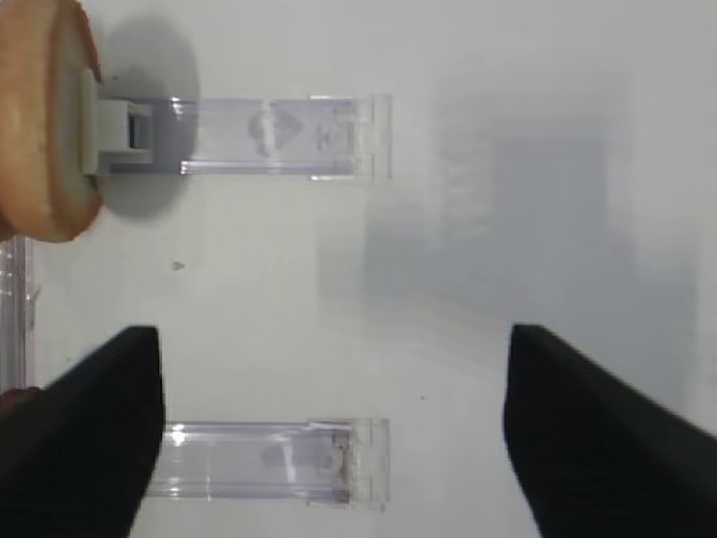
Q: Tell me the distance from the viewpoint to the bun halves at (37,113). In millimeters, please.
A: 196mm
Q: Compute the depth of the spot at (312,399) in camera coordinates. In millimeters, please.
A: 303mm
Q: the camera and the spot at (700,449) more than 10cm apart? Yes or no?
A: no
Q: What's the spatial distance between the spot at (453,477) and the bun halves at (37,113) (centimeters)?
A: 23.2cm
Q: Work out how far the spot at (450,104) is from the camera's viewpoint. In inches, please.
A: 11.4in
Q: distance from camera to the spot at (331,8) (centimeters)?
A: 28.3cm
